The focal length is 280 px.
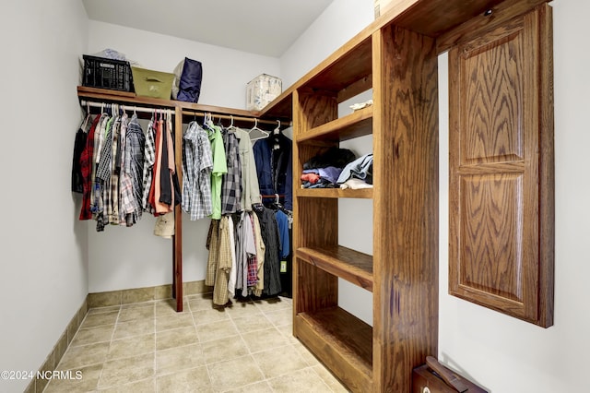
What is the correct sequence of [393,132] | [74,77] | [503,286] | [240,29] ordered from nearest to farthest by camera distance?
[503,286], [393,132], [74,77], [240,29]

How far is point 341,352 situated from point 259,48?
3039 mm

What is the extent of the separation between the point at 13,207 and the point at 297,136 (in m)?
1.57

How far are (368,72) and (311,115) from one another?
0.51m

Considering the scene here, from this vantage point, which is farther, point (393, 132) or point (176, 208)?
point (176, 208)

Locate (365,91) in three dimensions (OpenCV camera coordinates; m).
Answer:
(0.48, -0.71, 1.92)

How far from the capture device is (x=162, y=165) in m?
2.29

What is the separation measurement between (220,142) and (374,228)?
1.67m

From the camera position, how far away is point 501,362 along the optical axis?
1.18m

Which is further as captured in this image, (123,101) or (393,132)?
(123,101)

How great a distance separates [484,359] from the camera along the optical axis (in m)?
1.24

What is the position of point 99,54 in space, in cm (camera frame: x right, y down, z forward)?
(-167, -121, 241)

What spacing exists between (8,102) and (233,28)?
2056 millimetres

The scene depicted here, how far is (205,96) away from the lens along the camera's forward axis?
3027 millimetres

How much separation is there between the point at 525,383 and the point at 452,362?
1.04 feet

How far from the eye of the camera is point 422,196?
1385 millimetres

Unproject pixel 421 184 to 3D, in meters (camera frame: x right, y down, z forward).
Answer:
(0.62, -0.06, 1.38)

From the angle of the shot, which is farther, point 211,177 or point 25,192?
point 211,177

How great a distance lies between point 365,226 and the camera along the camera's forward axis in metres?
1.98

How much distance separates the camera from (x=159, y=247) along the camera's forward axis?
288 cm

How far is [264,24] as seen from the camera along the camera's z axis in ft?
8.81

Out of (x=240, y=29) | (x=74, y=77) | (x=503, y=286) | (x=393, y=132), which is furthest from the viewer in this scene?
(x=240, y=29)

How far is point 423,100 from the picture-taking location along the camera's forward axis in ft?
4.57
